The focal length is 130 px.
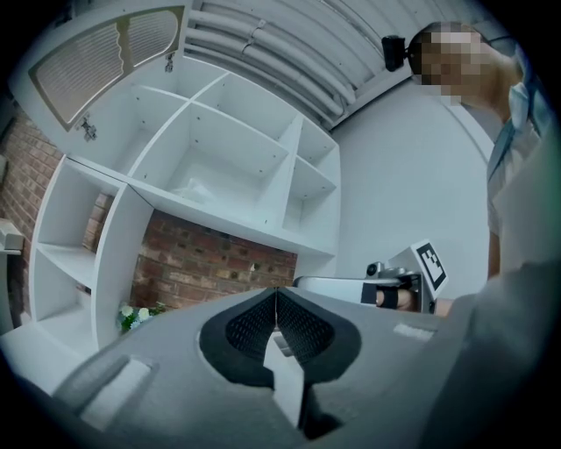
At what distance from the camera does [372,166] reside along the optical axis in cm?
84.2

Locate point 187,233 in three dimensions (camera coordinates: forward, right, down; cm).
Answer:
(50.6, -39.5, 4.5)

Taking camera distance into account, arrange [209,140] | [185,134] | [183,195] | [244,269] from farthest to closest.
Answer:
1. [244,269]
2. [209,140]
3. [185,134]
4. [183,195]

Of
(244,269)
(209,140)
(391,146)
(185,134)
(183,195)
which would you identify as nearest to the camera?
(183,195)

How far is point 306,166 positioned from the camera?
0.516 meters

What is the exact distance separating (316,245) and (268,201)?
23.7 cm

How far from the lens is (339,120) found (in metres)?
1.050

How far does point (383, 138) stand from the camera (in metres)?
0.794

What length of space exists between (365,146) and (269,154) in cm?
97.4

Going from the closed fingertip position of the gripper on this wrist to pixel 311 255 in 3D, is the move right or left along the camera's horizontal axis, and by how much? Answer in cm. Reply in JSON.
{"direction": "right", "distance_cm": 15.1}

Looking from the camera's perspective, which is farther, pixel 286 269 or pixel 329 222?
pixel 286 269

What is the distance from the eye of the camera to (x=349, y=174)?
1004 millimetres

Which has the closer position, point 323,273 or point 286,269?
point 323,273

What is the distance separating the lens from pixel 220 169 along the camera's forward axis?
56.1 cm

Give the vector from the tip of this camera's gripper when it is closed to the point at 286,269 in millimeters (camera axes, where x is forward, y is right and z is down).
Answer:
(625, 35, 213)

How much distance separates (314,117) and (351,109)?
41.6 centimetres

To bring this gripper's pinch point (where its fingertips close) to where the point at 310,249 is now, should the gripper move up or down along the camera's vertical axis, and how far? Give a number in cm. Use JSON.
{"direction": "down", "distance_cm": 4.2}

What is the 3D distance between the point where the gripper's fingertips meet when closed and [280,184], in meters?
0.397

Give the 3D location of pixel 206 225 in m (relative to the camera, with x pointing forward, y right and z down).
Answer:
(0.476, -0.280, 0.010)

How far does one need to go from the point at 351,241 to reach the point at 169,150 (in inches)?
41.51

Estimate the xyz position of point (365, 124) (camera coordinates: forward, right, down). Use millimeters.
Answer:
(973, 837, -956)

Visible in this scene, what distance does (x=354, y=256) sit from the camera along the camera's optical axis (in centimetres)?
77.7

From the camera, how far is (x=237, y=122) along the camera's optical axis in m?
0.370

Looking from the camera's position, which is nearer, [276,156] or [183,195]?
[183,195]

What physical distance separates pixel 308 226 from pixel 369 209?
47.4 centimetres

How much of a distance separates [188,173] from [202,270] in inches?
16.78

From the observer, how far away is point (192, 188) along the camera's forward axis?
0.407 m
